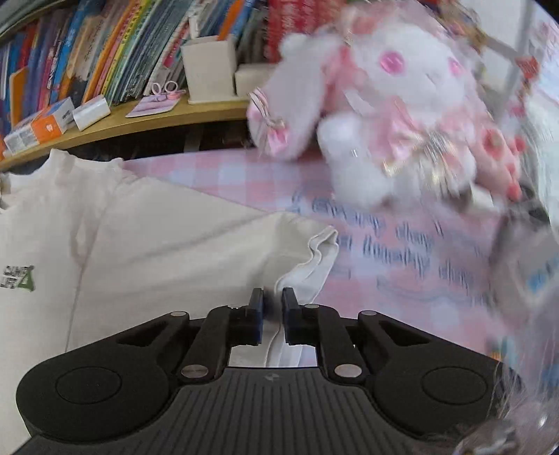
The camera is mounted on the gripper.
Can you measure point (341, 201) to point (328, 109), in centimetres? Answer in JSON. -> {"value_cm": 7.4}
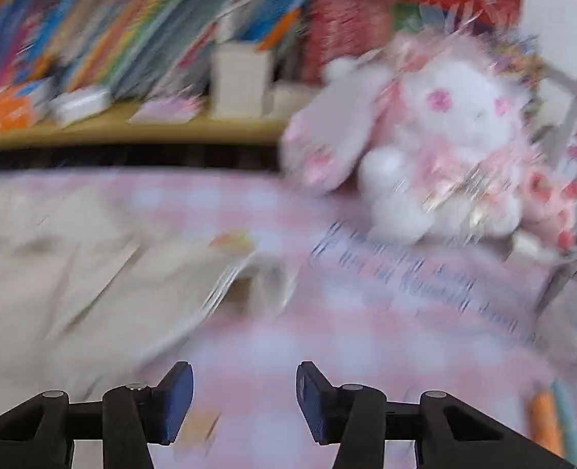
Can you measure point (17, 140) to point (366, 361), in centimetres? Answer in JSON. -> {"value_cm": 41.1}
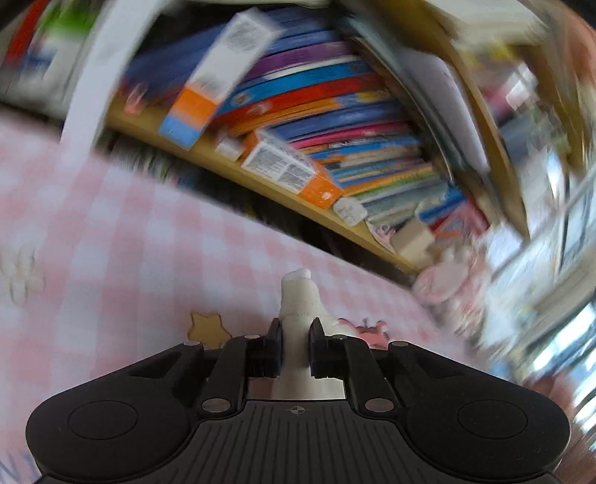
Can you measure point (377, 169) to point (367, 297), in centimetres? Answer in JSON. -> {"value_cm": 20.7}
